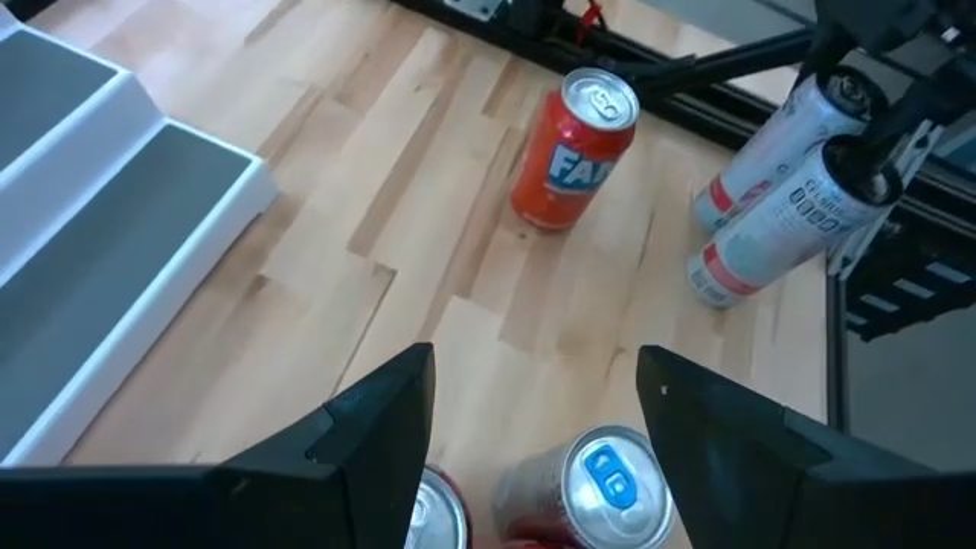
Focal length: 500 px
Prompt: Could you tell me the width of the red can at (581, 139)?
Response: 2.5 inches

Prompt: Can you tell how far the red can at (581, 139) is from the camera?
Response: 12.6 inches

